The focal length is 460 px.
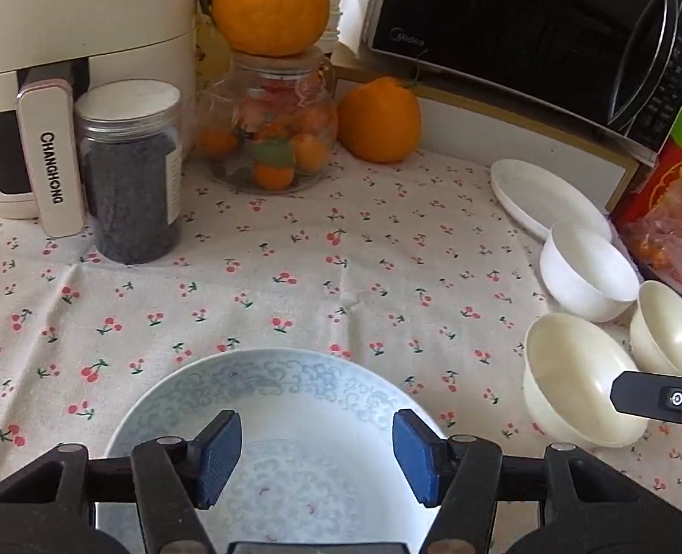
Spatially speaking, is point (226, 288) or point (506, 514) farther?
point (226, 288)

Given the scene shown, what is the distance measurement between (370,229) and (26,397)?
30.5 centimetres

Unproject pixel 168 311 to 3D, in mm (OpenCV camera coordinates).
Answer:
(-114, 22, 284)

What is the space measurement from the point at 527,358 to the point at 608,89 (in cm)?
42.1

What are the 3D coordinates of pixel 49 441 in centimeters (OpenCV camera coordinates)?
(-16.0, 8.8, 19.9)

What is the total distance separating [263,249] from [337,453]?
181 millimetres

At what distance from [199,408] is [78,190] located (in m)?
0.168

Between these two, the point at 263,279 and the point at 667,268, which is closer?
the point at 263,279

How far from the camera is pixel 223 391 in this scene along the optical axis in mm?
225

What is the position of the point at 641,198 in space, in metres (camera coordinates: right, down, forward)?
(0.574, -0.161, 0.719)

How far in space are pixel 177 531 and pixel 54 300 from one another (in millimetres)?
266

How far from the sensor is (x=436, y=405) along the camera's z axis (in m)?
0.279

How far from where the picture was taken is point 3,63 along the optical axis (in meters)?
0.219

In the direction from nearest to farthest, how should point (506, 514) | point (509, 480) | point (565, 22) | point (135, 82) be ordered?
point (509, 480) < point (506, 514) < point (135, 82) < point (565, 22)

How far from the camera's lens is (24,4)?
199 mm

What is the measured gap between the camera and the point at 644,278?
66.3cm

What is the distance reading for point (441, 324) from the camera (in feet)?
1.096

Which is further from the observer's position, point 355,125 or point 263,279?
point 355,125

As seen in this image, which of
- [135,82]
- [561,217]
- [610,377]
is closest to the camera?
[135,82]

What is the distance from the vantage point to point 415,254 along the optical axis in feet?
1.282

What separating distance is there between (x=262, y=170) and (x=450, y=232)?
187mm

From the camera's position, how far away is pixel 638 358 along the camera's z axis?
1.156 feet

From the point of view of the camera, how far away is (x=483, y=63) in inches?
18.13
